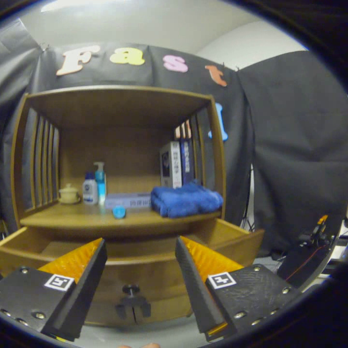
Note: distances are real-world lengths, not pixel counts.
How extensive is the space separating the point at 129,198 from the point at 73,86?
786 millimetres

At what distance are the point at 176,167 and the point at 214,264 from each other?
1.548 ft

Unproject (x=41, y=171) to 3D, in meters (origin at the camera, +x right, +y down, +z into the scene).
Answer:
(-0.412, -0.013, 0.370)

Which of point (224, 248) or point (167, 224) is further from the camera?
point (167, 224)

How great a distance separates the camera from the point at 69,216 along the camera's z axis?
331 millimetres

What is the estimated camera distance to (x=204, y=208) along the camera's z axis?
37.0 centimetres

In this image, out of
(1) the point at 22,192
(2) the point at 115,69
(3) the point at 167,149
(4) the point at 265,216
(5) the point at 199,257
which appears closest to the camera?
(5) the point at 199,257

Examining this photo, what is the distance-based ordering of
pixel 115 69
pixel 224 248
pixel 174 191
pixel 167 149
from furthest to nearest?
pixel 115 69 > pixel 167 149 > pixel 174 191 > pixel 224 248

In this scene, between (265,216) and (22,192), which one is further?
(265,216)

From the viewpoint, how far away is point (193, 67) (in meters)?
1.011

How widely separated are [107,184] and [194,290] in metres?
0.624

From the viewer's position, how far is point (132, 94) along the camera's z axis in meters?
0.372

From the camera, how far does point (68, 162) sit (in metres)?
0.560

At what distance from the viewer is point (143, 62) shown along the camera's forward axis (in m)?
0.816

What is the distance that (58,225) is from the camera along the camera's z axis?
26.1 cm

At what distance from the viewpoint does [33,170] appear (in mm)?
316

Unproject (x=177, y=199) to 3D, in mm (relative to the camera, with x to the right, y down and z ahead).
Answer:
(8, 69, 366)

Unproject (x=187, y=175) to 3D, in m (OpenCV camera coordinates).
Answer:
(0.047, 0.006, 0.555)

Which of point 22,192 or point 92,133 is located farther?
point 92,133

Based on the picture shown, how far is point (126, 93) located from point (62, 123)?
0.315m

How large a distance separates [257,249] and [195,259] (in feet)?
0.783

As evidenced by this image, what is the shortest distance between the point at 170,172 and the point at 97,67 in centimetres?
88.9

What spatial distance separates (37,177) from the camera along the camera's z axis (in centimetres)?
35.9
